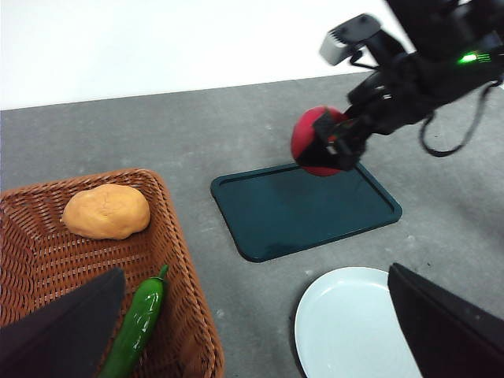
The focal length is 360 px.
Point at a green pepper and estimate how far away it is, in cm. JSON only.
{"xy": [138, 324], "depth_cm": 34.4}
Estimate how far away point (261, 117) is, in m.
0.71
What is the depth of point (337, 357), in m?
0.38
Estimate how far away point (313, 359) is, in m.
0.37
